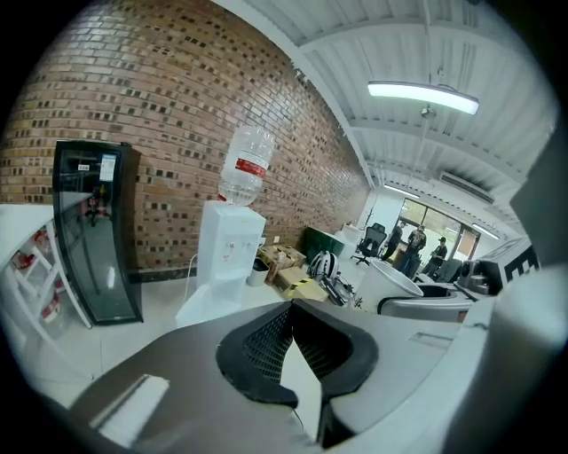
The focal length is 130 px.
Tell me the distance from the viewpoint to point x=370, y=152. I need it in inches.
112.7 inches
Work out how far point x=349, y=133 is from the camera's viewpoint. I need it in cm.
200.3 centimeters
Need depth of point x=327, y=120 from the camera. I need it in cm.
151.8 centimeters
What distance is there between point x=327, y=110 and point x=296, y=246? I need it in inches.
83.7 inches
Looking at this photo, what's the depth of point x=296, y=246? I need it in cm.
227.2 centimeters
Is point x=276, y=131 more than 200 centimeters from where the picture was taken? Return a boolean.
false
